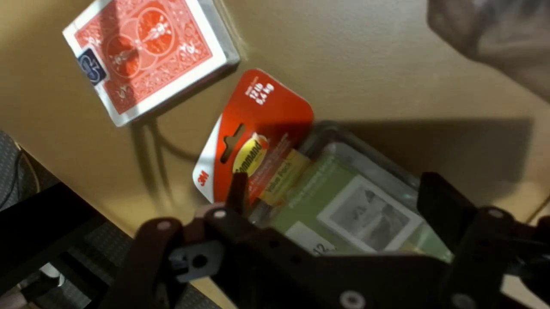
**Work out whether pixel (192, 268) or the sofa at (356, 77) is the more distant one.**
sofa at (356, 77)

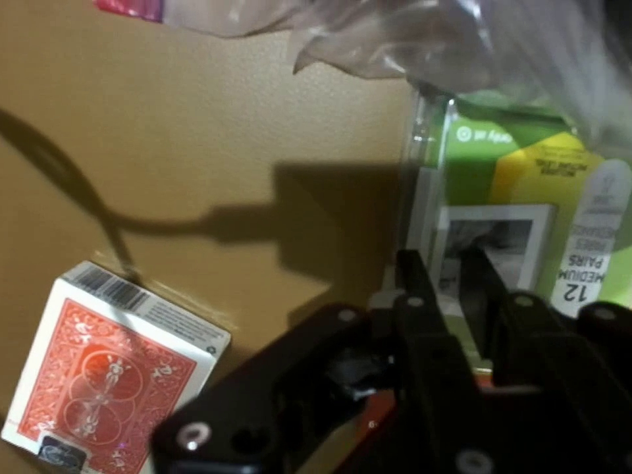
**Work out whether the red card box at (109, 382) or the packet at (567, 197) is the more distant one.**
red card box

